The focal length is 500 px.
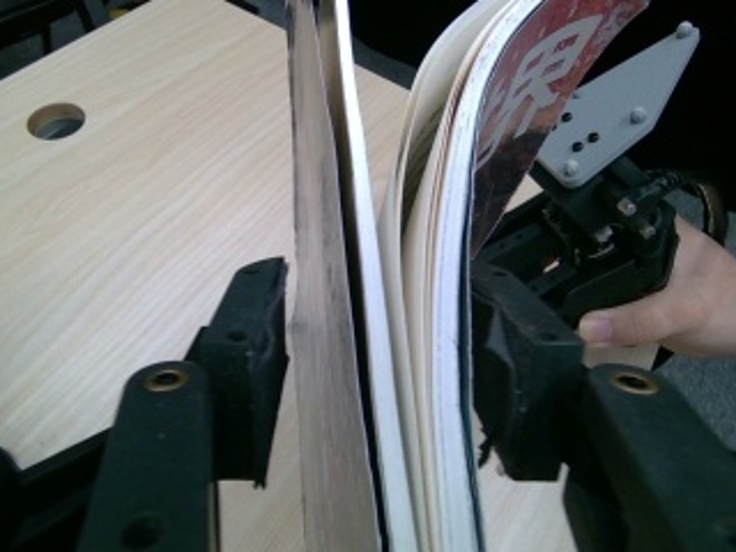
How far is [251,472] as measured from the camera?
0.077m

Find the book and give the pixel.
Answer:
[417, 231]

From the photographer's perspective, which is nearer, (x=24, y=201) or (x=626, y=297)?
(x=626, y=297)

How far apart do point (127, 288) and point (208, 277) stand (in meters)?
0.057

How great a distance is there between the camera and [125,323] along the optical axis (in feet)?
1.088

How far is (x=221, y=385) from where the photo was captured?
0.074m

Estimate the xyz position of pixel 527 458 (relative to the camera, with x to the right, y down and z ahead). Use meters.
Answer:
(0.025, 0.029, 0.080)

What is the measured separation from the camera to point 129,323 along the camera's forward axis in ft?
1.090

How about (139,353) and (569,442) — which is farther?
(139,353)

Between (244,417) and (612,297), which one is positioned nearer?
(244,417)

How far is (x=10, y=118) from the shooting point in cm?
42.1

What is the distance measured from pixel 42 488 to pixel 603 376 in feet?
0.248

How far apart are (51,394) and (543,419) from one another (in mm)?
320

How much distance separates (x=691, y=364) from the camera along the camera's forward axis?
1.148 m

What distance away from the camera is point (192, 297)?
349 mm

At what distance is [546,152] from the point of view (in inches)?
9.26

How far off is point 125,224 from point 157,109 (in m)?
0.137

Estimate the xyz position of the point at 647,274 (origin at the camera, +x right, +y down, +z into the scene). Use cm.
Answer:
(12.9, 0.0, 24.1)
